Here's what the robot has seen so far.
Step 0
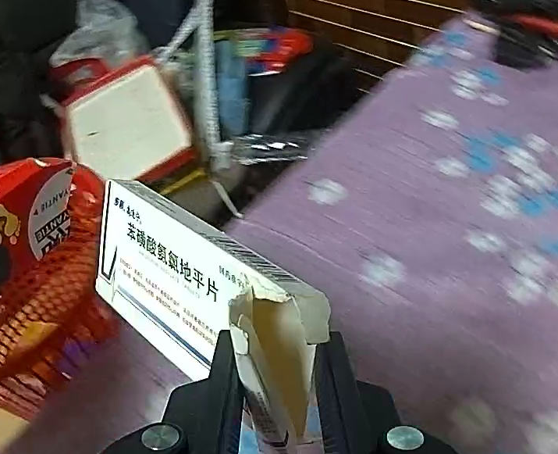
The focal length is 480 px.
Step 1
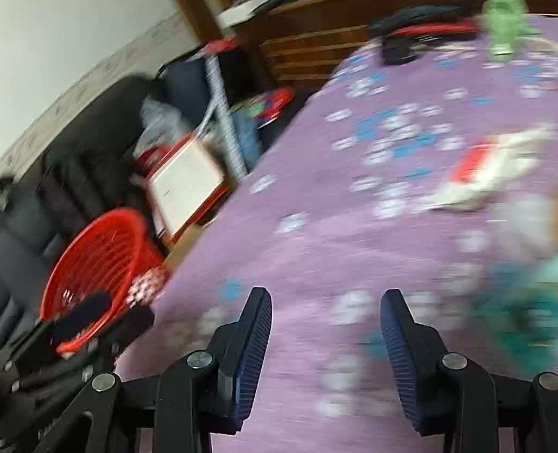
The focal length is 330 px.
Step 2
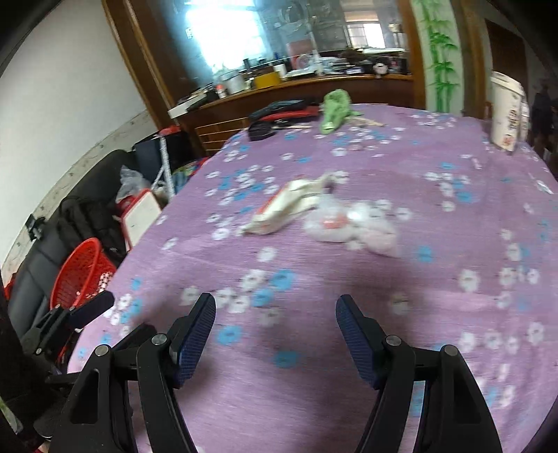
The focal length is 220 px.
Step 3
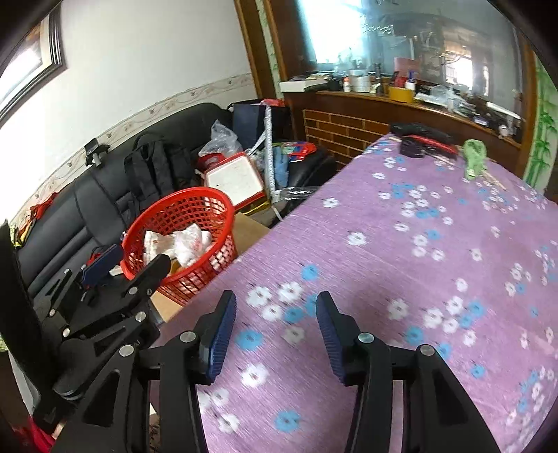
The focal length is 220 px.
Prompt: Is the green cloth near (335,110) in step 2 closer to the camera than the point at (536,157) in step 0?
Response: no

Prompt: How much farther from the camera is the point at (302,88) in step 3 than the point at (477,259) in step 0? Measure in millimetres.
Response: 547

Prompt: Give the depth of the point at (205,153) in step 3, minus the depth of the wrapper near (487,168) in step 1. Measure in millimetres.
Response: 777

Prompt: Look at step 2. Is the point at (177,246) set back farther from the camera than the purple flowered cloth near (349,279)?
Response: yes

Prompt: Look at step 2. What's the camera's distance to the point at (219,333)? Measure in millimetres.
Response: 185

